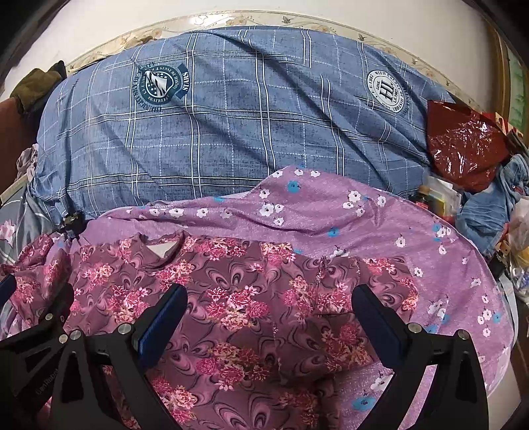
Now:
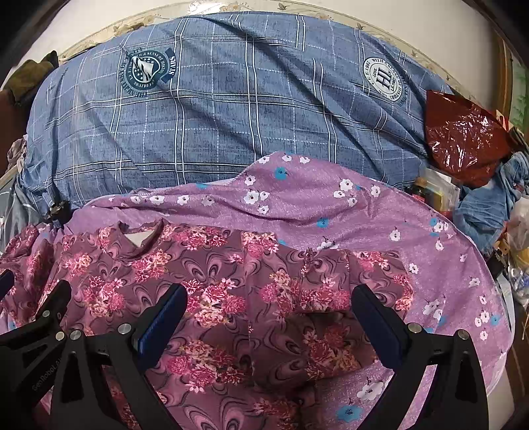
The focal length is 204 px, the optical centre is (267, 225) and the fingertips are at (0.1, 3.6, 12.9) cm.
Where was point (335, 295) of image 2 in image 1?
[348, 298]
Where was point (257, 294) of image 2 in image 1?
[279, 298]
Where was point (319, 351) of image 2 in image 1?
[335, 348]
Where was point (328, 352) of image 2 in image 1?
[343, 348]
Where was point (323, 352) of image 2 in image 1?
[339, 349]
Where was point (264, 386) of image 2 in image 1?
[290, 378]
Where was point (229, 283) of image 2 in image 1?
[252, 290]
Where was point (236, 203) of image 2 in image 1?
[253, 216]
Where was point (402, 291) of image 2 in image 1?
[408, 292]
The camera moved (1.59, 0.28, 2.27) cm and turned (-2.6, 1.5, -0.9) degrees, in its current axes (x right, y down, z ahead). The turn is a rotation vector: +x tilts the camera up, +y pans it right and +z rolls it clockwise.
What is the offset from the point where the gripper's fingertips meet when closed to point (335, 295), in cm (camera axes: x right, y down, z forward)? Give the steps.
In image 1: (348, 298)
Lens distortion: too large to triangulate
Depth ≈ 19.4 cm
Right of the camera ≈ 7.0 cm
Down from the camera ≈ 7.3 cm
From the fingertips = (right, down, depth) − fingertips = (7.0, 7.3, 19.4) − (0.1, 3.6, 12.9) = (6.9, 3.7, 6.5) cm
Would the fingertips close on that exact spot? no
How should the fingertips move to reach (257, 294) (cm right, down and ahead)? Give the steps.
In image 1: (279, 298)
Lens distortion: too large to triangulate
Depth ≈ 19.0 cm
Right of the camera ≈ -1.0 cm
Down from the camera ≈ 6.7 cm
From the fingertips = (right, down, depth) − fingertips = (-1.0, 6.7, 19.0) − (0.1, 3.6, 12.9) = (-1.1, 3.1, 6.1) cm
Would the fingertips close on that exact spot? no
